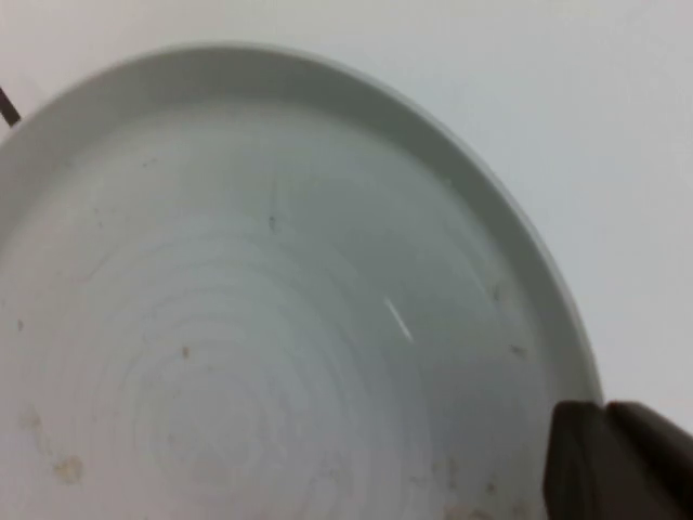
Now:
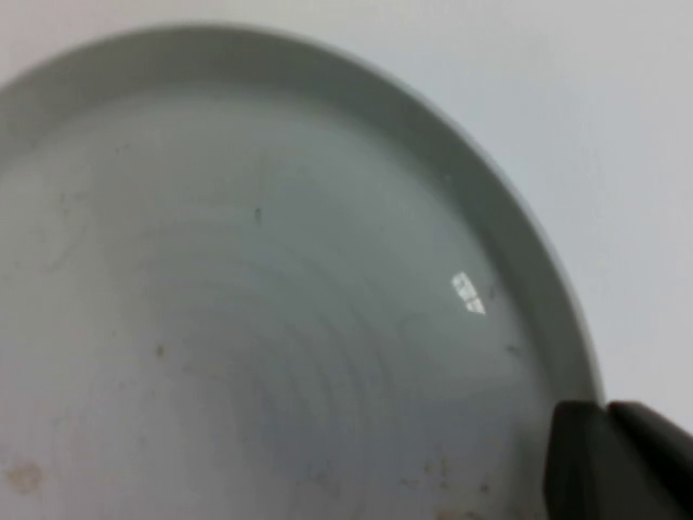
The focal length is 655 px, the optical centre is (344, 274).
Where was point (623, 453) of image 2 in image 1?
on the gripper
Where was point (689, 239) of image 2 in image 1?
[578, 202]
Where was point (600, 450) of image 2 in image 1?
on the gripper
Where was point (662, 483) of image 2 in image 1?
on the gripper
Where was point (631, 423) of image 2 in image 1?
on the gripper
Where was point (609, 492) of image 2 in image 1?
on the gripper
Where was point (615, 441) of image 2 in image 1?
on the gripper
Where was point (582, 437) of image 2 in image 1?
on the gripper
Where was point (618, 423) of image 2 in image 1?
on the gripper
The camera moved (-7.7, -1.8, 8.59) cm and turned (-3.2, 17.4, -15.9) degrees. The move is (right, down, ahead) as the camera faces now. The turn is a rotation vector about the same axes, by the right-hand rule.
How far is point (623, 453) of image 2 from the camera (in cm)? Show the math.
Match in image 1: it moves with the camera, so can't triangulate
Depth by eye ≈ 9.4 cm
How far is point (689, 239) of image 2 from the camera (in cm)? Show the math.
Match in image 1: (578, 202)
Lens distortion: small
With the camera's turn undone = (578, 202) rotated by (3.2, -17.4, 15.9) degrees = (388, 207)
Shift in x = 388 - 689 = -301 px
Pixels from centre = 388 - 344 = 44 px
Depth = (focal length * move right - pixels from centre * move ahead) / shift = (655 * (-7.7) - 44 * 8.59) / (-301) = (-5043.5 - 377.96) / (-301) = -5421.46 / (-301) = 18.0 cm
